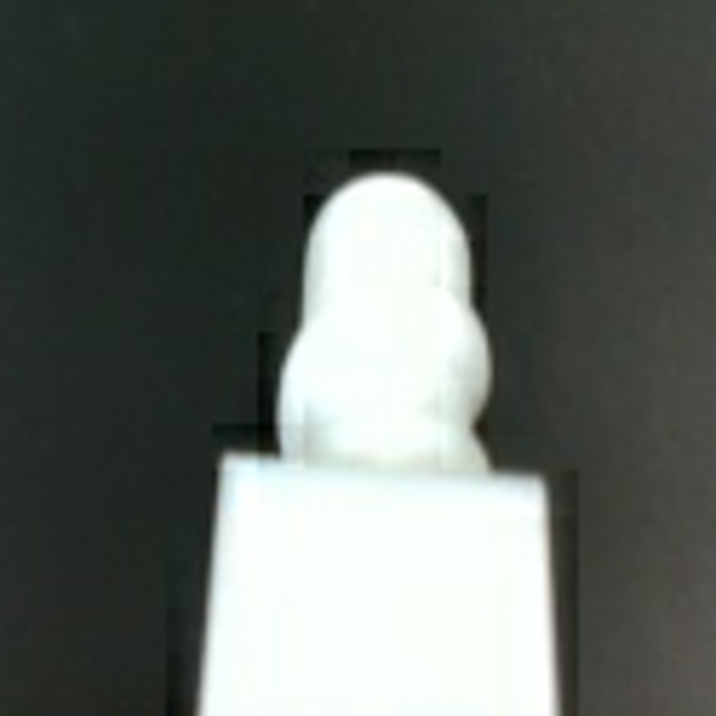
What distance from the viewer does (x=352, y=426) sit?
0.081 meters

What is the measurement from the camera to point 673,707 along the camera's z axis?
109 mm

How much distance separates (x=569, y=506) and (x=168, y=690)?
2.08 inches

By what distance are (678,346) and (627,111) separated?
0.025 metres

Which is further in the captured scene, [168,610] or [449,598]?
[168,610]

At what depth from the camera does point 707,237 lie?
0.133 m

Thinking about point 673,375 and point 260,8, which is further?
point 260,8

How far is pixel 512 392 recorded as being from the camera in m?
0.124

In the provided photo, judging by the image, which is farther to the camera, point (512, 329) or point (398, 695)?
point (512, 329)

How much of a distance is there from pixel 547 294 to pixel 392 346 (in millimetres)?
53

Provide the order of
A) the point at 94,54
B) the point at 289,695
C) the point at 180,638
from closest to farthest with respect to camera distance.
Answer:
the point at 289,695 < the point at 180,638 < the point at 94,54

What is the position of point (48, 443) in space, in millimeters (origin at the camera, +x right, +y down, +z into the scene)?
(-42, 7, 122)

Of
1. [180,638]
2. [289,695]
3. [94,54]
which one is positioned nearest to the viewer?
[289,695]

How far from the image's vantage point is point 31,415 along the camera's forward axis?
124 mm

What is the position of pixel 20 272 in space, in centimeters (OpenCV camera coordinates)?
(-5.0, -0.7, 13.2)

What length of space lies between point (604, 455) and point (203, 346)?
5.5cm

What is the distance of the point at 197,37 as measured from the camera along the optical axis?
0.148 metres

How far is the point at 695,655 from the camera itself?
0.365ft

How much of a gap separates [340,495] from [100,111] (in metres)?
0.085

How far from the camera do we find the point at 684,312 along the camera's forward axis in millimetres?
129

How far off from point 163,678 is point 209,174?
0.047 metres

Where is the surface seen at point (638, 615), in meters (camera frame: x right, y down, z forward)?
(0.034, 0.018, 0.113)

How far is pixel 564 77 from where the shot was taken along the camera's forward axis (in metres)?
0.144
